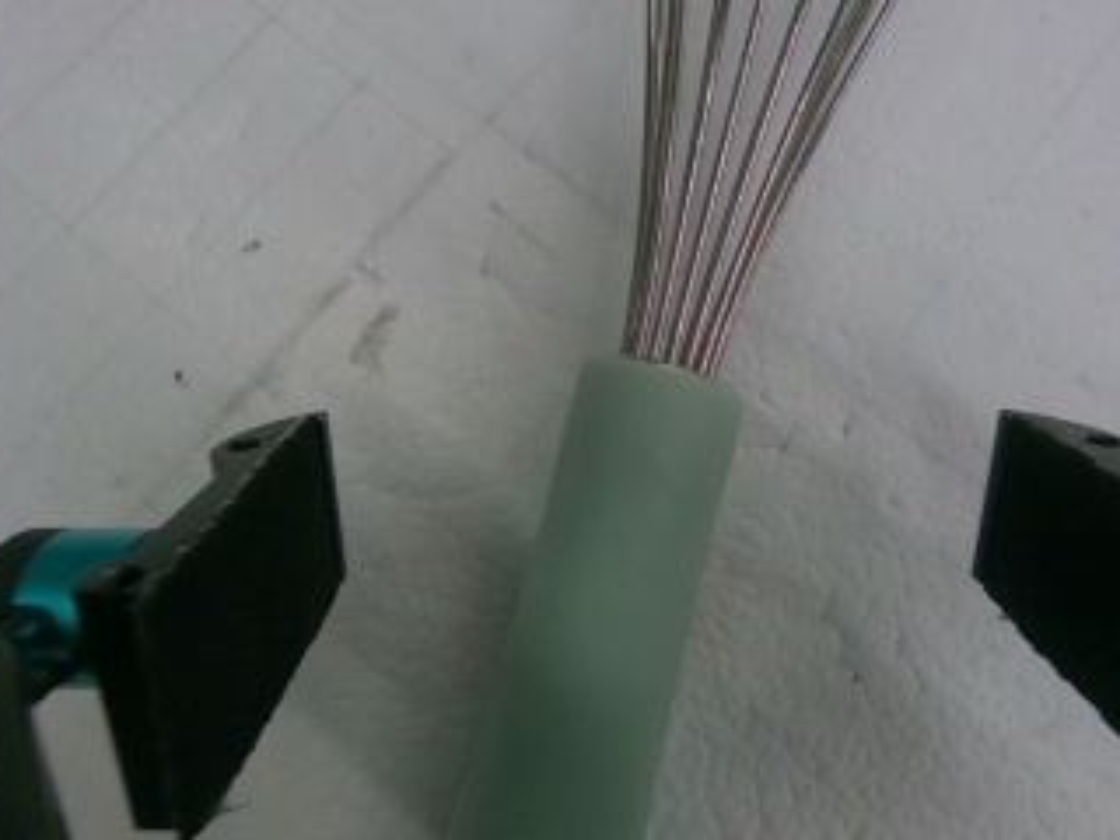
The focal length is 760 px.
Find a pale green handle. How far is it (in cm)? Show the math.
Location: (558, 782)
Endpoints: (524, 593), (684, 633)
Size in the image = √((684 - 524)² + (633 - 593)²) = 165 px
Real size ≈ 2.1 cm
Distance from the camera = focal length · real size / size in the image = 760 · 2.1 / 165 = 9.7 cm
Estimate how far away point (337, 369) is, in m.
0.117
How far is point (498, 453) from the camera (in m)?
0.116
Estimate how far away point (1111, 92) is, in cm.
12.8
